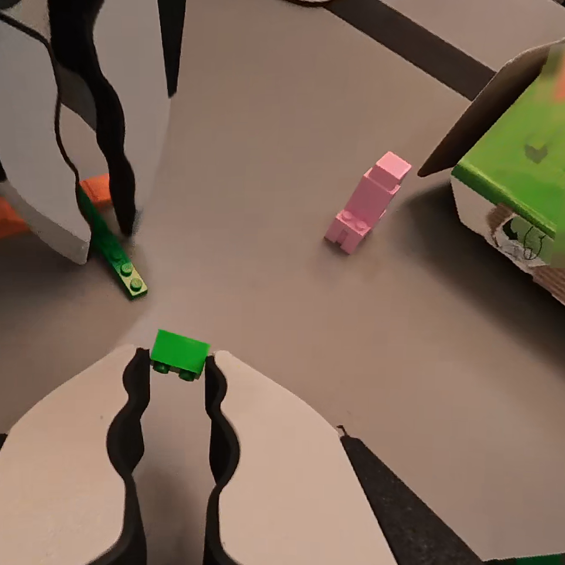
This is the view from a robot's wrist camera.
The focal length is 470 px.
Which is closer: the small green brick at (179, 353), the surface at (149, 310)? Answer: the small green brick at (179, 353)
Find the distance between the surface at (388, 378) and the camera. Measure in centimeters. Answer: ~21.5cm
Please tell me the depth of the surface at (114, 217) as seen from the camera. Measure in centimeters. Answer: ~22.1cm
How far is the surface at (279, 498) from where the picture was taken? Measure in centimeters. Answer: ~7.6cm
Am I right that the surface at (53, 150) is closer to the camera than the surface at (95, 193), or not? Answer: yes
